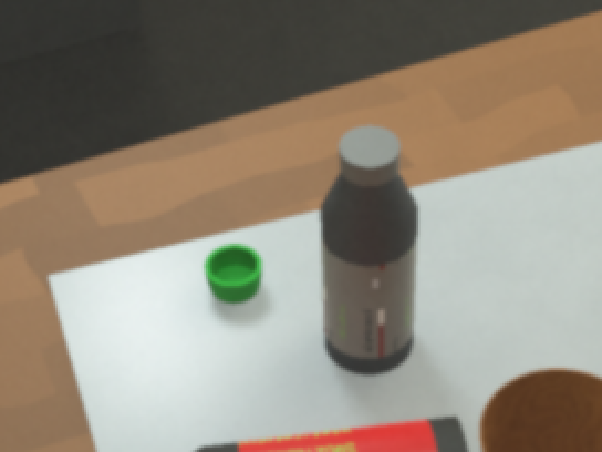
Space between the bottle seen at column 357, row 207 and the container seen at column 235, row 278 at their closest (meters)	0.05 meters
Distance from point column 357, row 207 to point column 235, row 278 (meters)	0.15 meters
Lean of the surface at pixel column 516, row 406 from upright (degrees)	11°
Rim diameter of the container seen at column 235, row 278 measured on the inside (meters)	0.03 meters
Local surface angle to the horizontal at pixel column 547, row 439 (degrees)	76°
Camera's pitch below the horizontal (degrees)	45°
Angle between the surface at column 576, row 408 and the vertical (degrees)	12°
